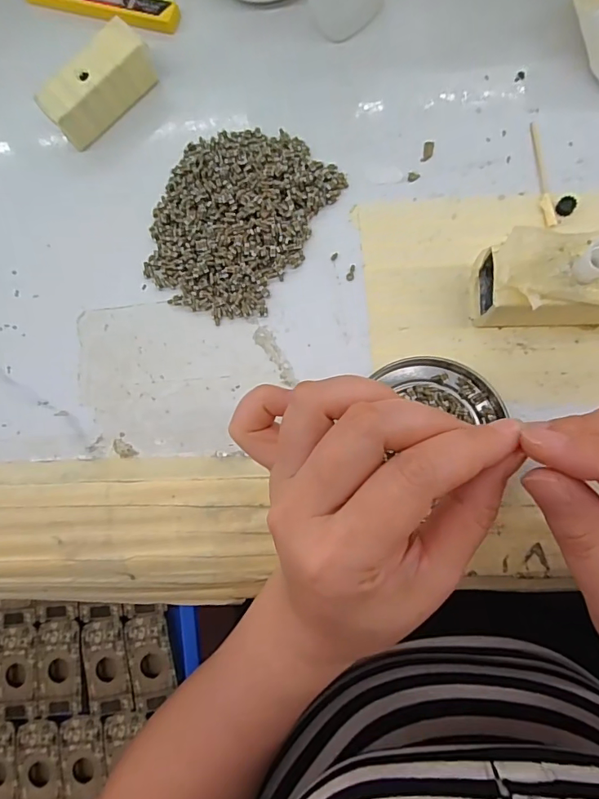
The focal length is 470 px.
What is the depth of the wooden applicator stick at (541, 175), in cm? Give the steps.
Opposite edges: (529, 125), (552, 227)
Actual size ≈ 5.5 cm
Size in the image = √((552 - 529)² + (227 - 125)²) = 105 px
Depth = focal length · actual size / size in the image = 470 · 5.5 / 105 = 24.6 cm
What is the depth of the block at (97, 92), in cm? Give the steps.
Opposite edges: (56, 125), (143, 41)
Actual size ≈ 6.9 cm
Size in the image = √((143 - 56)² + (125 - 41)²) = 121 px
Depth = focal length · actual size / size in the image = 470 · 6.9 / 121 = 26.8 cm
